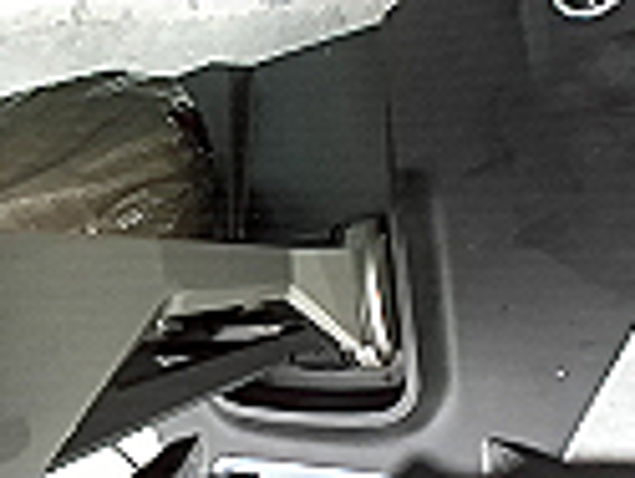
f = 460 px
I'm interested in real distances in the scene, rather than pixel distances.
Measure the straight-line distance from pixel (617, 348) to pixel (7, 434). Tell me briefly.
That's roughly 37.7 cm.
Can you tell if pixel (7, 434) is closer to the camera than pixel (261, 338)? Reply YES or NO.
YES.
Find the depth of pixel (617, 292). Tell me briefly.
35.2 cm or so.
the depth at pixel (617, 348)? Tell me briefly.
Close to 34.6 cm.
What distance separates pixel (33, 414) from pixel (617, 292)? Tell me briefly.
Somewhere around 37.6 cm.
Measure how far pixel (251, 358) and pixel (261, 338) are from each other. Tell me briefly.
approx 2.3 cm
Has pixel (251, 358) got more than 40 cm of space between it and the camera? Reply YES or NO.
NO.
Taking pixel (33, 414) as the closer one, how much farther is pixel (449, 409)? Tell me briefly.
Estimated 25.0 cm.
